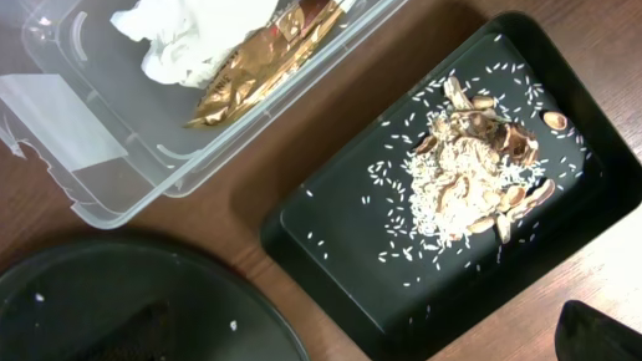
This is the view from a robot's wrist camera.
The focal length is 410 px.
depth reading for the black tray at <403, 304> (cm): 38
object width the black tray at <403, 304> (cm): 19
longest extent of the black tray at <403, 304> (cm): 28
